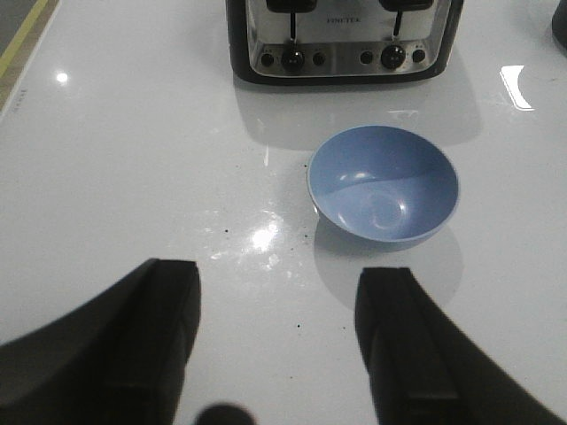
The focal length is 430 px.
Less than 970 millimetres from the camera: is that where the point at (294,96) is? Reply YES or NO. YES
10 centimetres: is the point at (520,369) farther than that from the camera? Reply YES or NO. YES
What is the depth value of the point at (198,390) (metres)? The camera is 0.341 metres from the point at (198,390).
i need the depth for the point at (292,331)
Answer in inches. The depth is 14.4 inches.
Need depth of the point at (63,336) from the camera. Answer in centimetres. Looks like 7.7 centimetres.
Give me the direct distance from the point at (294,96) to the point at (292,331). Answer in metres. roughly 0.297 metres
